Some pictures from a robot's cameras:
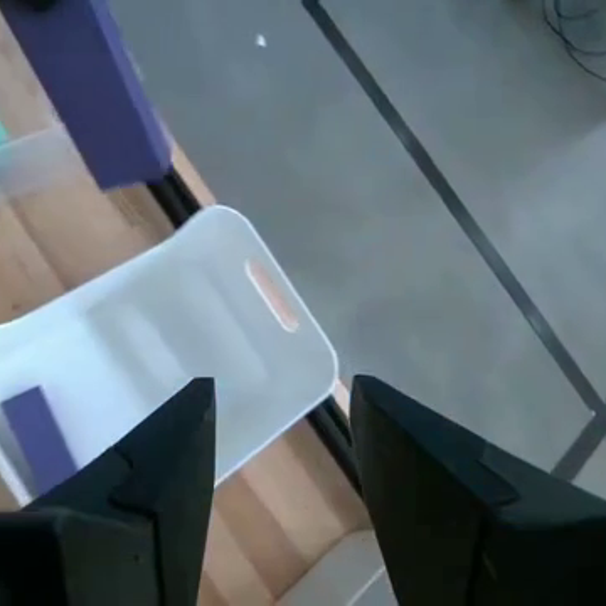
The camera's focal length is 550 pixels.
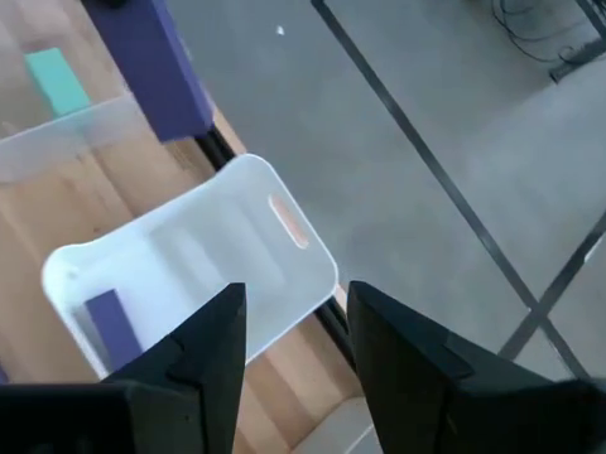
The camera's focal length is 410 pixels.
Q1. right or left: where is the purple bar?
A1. left

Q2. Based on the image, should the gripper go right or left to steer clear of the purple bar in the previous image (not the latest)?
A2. right

